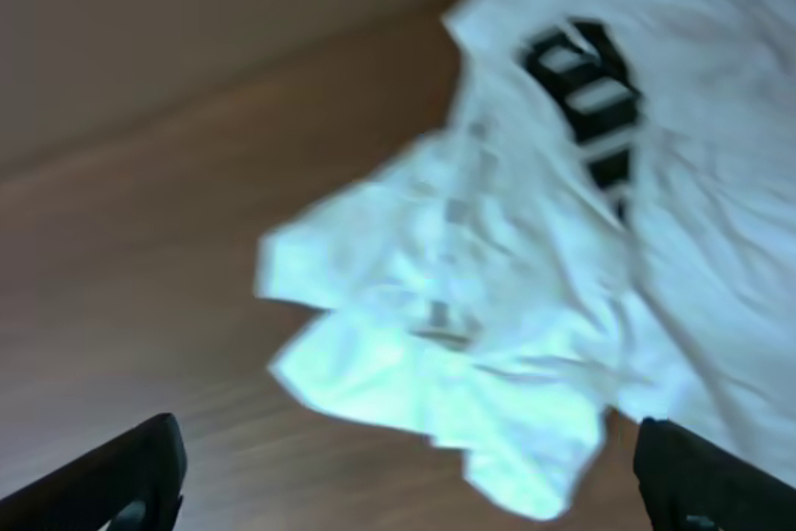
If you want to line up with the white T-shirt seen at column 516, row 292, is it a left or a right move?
Right
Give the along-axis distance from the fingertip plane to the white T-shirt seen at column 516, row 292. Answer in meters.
0.155 meters
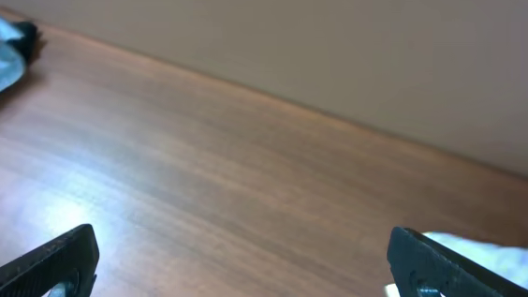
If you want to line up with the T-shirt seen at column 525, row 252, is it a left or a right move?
Right
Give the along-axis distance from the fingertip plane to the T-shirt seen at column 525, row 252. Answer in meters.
0.193 meters
